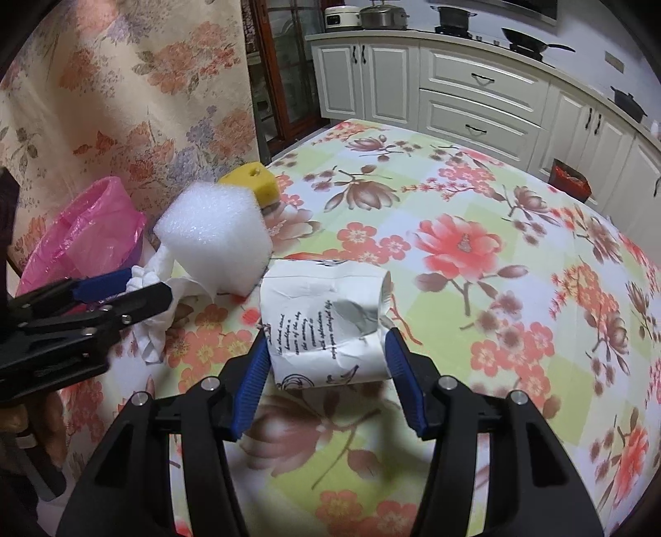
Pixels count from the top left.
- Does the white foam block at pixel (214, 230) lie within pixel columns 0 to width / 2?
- yes
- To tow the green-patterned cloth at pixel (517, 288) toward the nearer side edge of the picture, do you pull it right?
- yes
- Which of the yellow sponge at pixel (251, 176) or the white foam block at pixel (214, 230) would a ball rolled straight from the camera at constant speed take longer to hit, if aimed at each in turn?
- the yellow sponge
